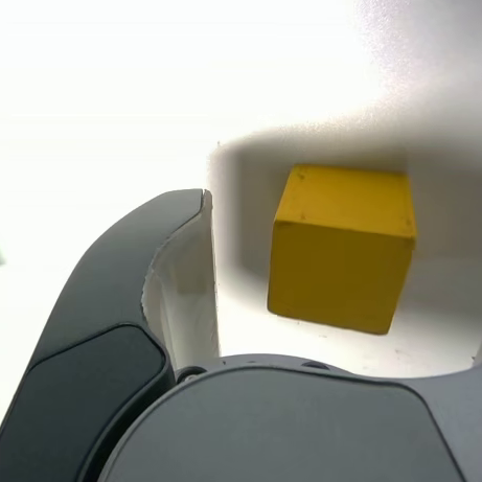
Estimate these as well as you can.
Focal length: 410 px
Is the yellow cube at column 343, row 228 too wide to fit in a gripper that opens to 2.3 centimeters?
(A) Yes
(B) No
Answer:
(A) Yes
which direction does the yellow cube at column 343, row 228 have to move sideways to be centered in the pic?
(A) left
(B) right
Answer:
(A) left
